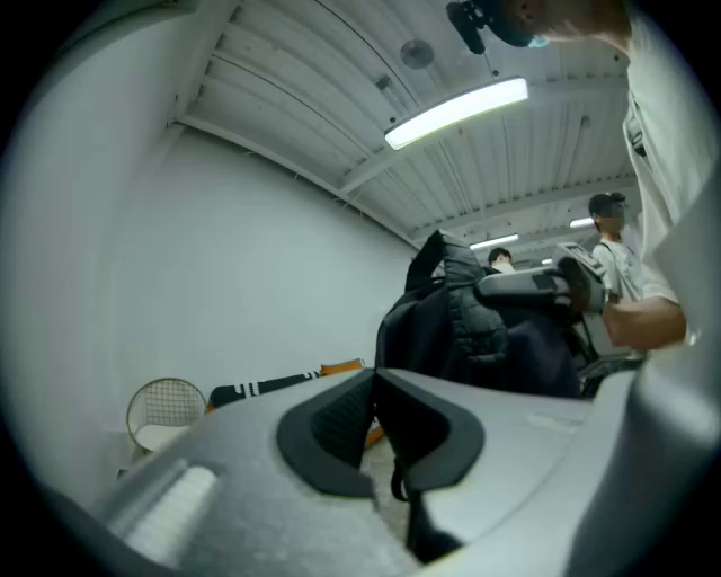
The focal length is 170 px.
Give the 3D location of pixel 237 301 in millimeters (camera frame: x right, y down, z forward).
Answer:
(-1106, 130, 1252)

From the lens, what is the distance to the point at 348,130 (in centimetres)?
143.7

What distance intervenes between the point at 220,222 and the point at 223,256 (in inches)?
12.59

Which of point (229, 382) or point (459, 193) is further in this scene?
point (459, 193)

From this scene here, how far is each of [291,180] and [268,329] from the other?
1.764 m

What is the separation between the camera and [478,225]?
3252mm

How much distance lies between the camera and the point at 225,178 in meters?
1.214

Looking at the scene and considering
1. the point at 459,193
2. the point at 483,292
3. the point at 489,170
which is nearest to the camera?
the point at 483,292

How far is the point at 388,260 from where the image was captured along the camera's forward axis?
3.215 meters

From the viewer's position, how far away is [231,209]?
1.276m

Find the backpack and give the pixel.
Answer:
(484, 328)

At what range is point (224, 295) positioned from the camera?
1175 mm

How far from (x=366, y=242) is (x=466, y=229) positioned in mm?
2429

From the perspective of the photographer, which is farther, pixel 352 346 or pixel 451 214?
pixel 451 214

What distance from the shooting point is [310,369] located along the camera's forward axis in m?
1.655

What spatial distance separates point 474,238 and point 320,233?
369.7 centimetres

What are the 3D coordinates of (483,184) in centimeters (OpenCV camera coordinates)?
(187.5, -163.5, 216.2)

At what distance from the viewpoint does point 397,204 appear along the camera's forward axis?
2804 millimetres
